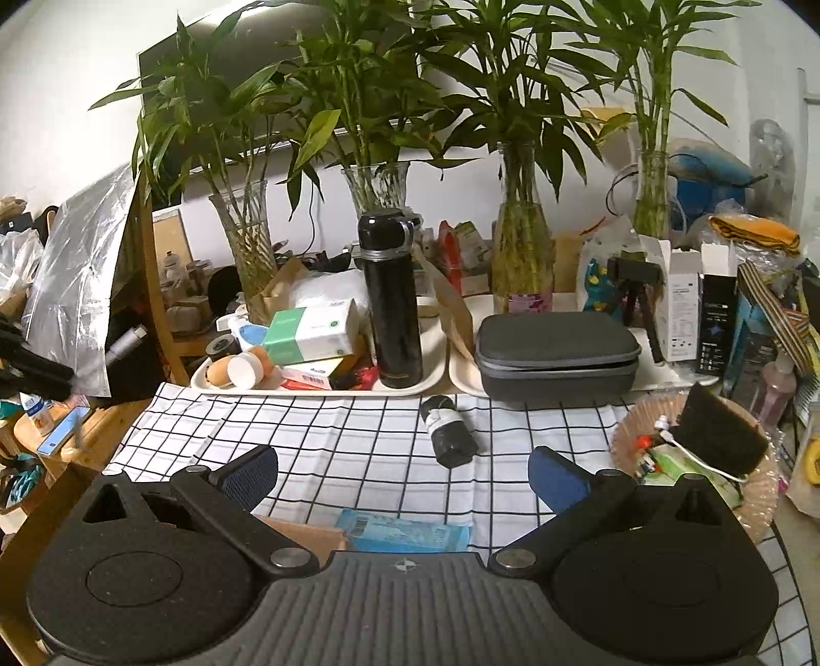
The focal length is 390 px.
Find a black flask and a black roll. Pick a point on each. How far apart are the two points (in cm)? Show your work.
Black flask: at (389, 303), depth ≈ 47.9 cm
Black roll: at (448, 430), depth ≈ 41.6 cm
Offset across the image ≈ 16.3 cm
Depth offset = 47.9 - 41.6 = 6.3 cm
Straight-line distance = √(offset across the image² + depth offset²) = √(16.3² + 6.3²) = 17.5 cm
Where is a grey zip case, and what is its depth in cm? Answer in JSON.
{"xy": [555, 353], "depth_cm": 42.3}
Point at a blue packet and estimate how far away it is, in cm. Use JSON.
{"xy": [404, 533], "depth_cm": 32.8}
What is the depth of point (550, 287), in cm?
60.1
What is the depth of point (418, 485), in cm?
39.4
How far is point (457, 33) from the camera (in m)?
0.400
